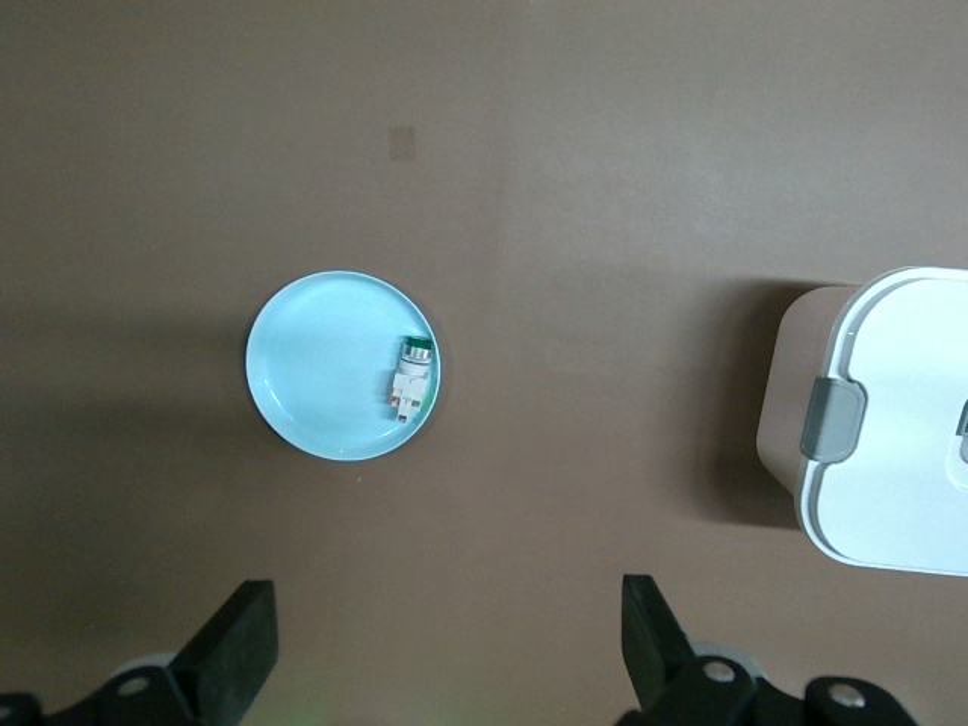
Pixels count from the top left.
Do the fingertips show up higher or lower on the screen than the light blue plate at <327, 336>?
Lower.

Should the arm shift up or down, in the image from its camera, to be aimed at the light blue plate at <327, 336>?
Up.

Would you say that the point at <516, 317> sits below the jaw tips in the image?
No.

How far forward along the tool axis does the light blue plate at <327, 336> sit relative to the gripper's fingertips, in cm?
About 40.9 cm.

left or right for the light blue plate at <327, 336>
Left.

